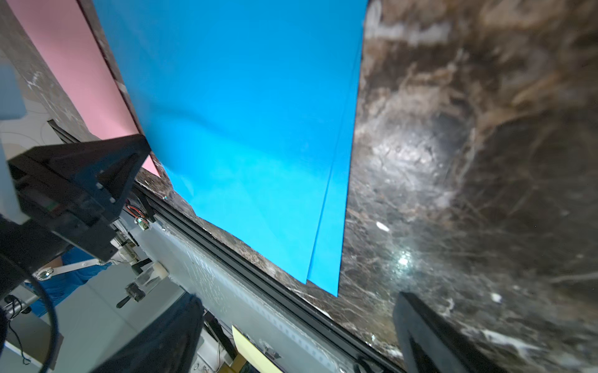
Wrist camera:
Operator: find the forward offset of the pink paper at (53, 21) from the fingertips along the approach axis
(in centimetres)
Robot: The pink paper at (53, 21): 17.9cm.
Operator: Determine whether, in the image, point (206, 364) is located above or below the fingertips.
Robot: In the image, point (206, 364) is below the fingertips.
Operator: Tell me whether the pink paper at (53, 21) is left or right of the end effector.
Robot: My answer: left.
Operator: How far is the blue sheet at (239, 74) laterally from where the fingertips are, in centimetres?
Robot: Just about 3.1cm left.
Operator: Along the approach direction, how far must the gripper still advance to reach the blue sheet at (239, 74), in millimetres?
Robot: 61mm from the fingertips.
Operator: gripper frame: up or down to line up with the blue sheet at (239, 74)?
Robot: It's up in the gripper's frame.
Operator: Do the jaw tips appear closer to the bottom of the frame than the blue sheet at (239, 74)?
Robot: Yes.
